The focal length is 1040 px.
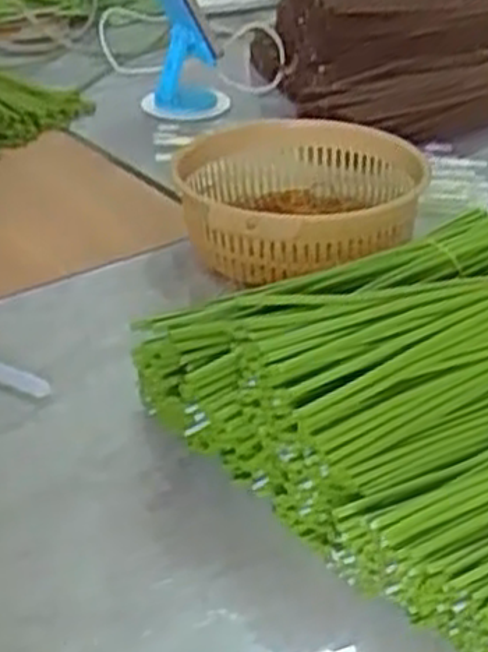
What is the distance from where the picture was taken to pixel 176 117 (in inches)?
48.47

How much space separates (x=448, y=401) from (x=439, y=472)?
5.4 cm

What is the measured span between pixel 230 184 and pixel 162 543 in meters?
0.483

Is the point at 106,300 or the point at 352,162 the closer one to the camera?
the point at 106,300

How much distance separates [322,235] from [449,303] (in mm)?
216

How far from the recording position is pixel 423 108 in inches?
45.55

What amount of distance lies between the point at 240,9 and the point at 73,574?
125.1cm

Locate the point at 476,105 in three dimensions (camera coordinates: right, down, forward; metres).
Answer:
(0.258, -0.243, 1.164)

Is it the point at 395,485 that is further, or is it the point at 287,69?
the point at 287,69

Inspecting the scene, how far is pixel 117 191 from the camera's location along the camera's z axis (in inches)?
41.24

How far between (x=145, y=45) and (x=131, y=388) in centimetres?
91.2

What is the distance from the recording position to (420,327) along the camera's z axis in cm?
58.8

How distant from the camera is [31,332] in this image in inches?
31.72

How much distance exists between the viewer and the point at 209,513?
1.987 ft

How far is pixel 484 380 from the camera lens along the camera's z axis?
1.970 ft

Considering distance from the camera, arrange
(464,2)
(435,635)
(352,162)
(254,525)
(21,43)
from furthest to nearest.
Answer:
(21,43), (464,2), (352,162), (254,525), (435,635)

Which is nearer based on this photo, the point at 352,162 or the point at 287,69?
the point at 352,162

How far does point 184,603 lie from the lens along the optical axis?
1.762 ft

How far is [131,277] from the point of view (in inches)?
35.06

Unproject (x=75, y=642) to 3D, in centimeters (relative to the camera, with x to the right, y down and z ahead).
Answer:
(-8.4, 15.8, 51.6)

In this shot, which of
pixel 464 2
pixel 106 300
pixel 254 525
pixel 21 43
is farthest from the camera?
pixel 21 43

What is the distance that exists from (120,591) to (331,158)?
56.7 centimetres

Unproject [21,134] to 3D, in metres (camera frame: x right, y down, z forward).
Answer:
(-0.232, -0.199, 1.149)
